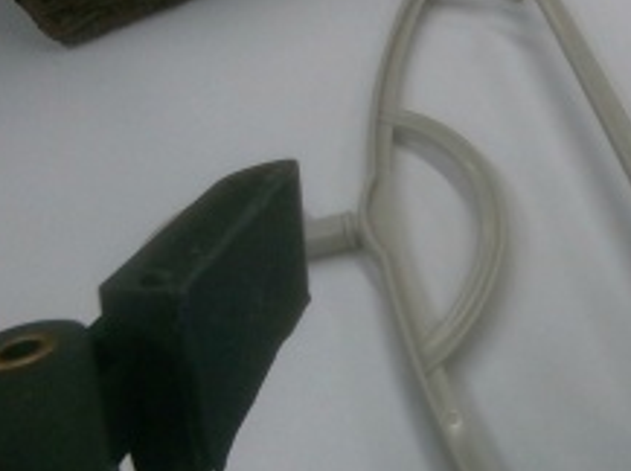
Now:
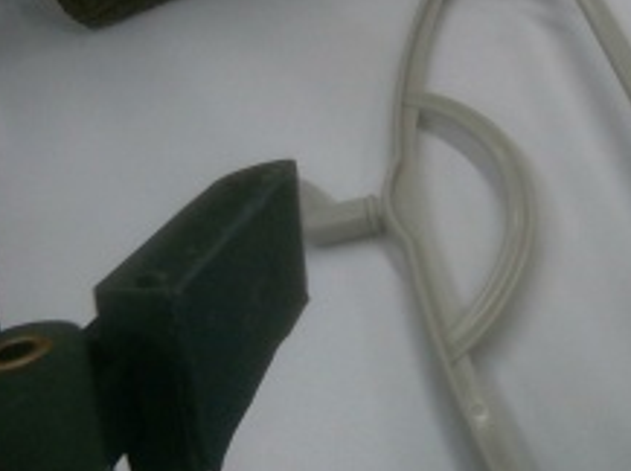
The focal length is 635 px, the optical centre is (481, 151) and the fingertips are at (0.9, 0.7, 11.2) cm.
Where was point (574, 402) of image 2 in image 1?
[544, 409]
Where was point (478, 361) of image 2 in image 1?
[451, 372]
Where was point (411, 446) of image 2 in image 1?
[387, 454]
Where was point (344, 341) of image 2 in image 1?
[322, 354]
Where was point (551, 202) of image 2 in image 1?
[522, 216]
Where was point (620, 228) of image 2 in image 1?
[589, 241]
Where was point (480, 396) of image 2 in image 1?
[454, 405]
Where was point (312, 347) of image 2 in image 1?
[290, 360]
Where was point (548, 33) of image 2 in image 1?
[519, 50]
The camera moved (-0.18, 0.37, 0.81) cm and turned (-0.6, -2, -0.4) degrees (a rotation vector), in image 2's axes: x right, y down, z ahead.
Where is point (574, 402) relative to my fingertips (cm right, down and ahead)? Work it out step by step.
Match in image 1: (544, 409)
Lens distortion: small
With the camera's turn undone = (544, 409) rotated by (0.6, 2, 0.4) degrees = (564, 403)
Parallax in x = 564 - 574 = -10 px
Pixels from centre = 564 - 481 = 83 px
Depth = (focal length * move right - pixels from centre * move ahead) / parallax = (635 * (-0.18) - 83 * 0.81) / (-10) = (-114.3 - 67.23) / (-10) = -181.53 / (-10) = 18.2 cm
Right of the camera = (x - centre x) * depth / focal length = (574 - 481) * 18.2 / 635 = 2.7 cm
Down from the camera = (y - centre y) * depth / focal length = (402 - 151) * 18.2 / 635 = 7.2 cm
From the fingertips = (right, down, depth) - fingertips = (2.7, 7.2, 18.2) - (0.9, 0.7, 11.2) = (1.8, 6.5, 7.0) cm
Between the fingers? no
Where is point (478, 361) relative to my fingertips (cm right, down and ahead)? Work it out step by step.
Match in image 1: (451, 372)
Lens distortion: small
With the camera's turn undone = (451, 372) rotated by (0.6, 2, 0.4) degrees = (472, 364)
Parallax in x = 472 - 478 = -6 px, too small to triangulate
Depth ≈ 18.7 cm
Right of the camera = (x - centre x) * depth / focal length = (478 - 481) * 18.7 / 635 = -0.1 cm
Down from the camera = (y - centre y) * depth / focal length = (361 - 151) * 18.7 / 635 = 6.2 cm
From the fingertips = (right, down, depth) - fingertips = (-0.1, 6.2, 18.7) - (0.9, 0.7, 11.2) = (-1.0, 5.5, 7.5) cm
Between the fingers? no
